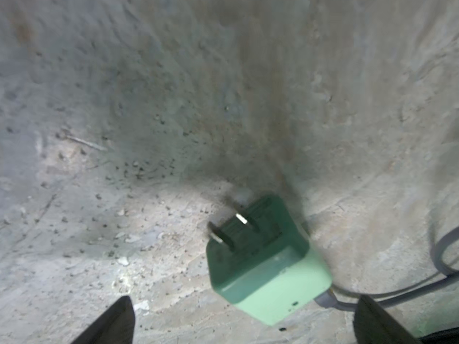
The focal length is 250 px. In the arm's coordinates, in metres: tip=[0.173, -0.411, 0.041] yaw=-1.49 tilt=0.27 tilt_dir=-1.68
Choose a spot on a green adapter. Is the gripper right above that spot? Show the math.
Green adapter: at (267, 260)
Spot straight below the gripper: (242, 297)
Offset right in the image ≈ 0.010 m
Offset up in the image ≈ 0.016 m
Image right, in the arm's axes = (cos(yaw), sin(yaw)) = (cos(-1.49), sin(-1.49)) = (0.081, -0.997)
Image up, in the arm's axes = (-sin(yaw), cos(yaw)) = (0.997, 0.081)
Move = offset right · image right + offset up · image up = 0.010 · (0.081, -0.997) + 0.016 · (0.997, 0.081) = (0.017, -0.009) m
New position = tip + move = (0.173, -0.411) + (0.017, -0.009) = (0.190, -0.420) m
Distance to move = √(0.017² + (-0.009)²) = 0.019 m
Lined up (within 0.02 m)? 0.019 < 0.02, so yes
